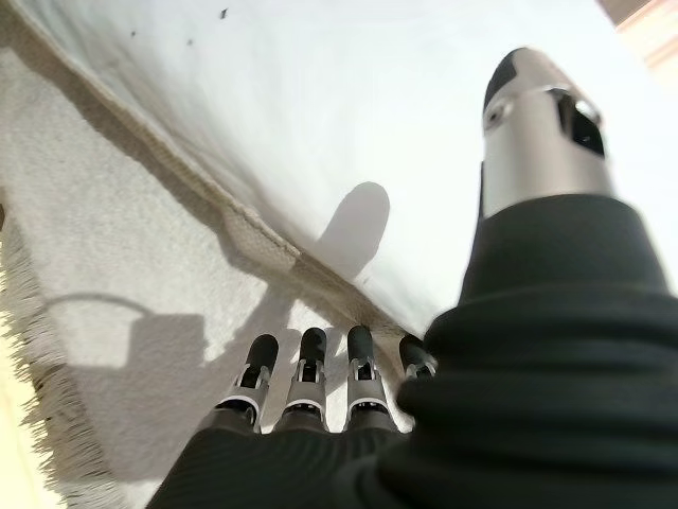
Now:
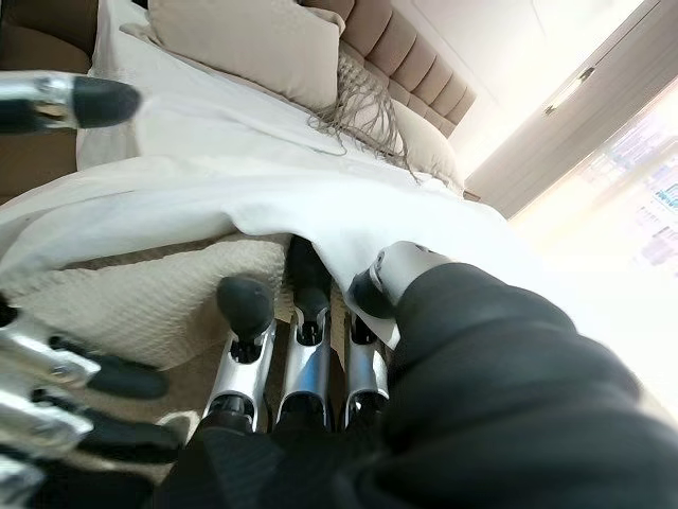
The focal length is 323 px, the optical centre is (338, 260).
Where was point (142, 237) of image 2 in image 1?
out of view
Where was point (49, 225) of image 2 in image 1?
out of view
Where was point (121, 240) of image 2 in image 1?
out of view
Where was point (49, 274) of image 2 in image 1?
out of view
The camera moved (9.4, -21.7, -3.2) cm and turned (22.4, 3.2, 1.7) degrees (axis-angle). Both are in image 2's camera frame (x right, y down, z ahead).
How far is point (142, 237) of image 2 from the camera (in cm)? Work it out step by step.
In image 1: out of view, so can't triangulate
Depth ~ 12.8 cm
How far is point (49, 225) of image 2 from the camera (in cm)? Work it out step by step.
In image 1: out of view, so can't triangulate
Depth ~ 13.1 cm
